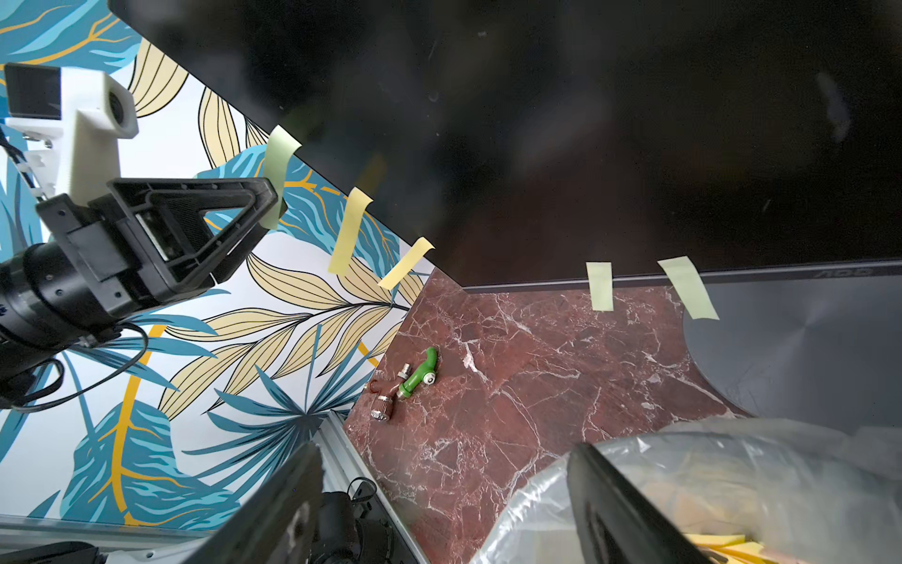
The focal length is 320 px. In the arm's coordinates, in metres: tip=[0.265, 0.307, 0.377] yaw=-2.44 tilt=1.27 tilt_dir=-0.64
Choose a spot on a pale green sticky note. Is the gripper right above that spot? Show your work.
Pale green sticky note: at (278, 161)
Going straight down, the gripper lands at: (662, 549)
Offset right in the image: about -0.117 m
Offset up in the image: about 0.197 m
Image right, in the arm's axes = (cos(yaw), sin(yaw)) = (cos(-2.44), sin(-2.44)) = (-0.764, -0.645)
Image up, in the arm's axes = (-sin(yaw), cos(yaw)) = (0.645, -0.764)
Move = offset right * image right + offset up * image up = -0.117 * (-0.764, -0.645) + 0.197 * (0.645, -0.764) = (0.216, -0.075) m
Goal = tip + move = (0.265, 0.307) + (0.216, -0.075) = (0.481, 0.232) m
Length of the move = sqrt(0.216^2 + (-0.075)^2) = 0.229 m
Lined up (within 0.02 m)? 0.229 >= 0.02, so no
